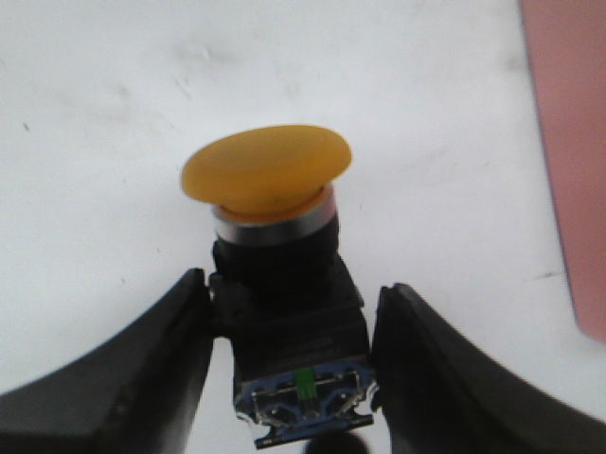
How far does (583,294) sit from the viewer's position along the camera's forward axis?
0.251 metres

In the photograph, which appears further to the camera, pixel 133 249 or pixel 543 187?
pixel 543 187

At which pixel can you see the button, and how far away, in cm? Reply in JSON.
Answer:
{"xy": [285, 274], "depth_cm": 10.6}

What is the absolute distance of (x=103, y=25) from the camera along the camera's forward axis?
22.8 centimetres

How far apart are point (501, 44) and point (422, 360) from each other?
0.727ft

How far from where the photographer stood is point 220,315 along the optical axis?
11.0 cm

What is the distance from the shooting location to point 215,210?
10.7cm

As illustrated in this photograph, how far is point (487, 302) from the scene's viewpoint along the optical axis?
0.255 m

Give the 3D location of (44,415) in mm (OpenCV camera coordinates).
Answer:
(-35, 28, 63)

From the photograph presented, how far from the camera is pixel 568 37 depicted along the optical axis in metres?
0.230

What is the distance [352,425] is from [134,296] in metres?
0.147

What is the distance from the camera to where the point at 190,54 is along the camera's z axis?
0.235 meters

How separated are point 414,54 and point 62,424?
0.237m

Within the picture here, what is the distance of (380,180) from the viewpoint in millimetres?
248

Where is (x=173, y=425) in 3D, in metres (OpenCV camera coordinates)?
(-0.025, 0.042, 0.091)

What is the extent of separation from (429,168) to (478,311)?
8.2 cm

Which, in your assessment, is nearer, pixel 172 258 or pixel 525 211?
pixel 172 258

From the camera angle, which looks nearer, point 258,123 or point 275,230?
point 275,230
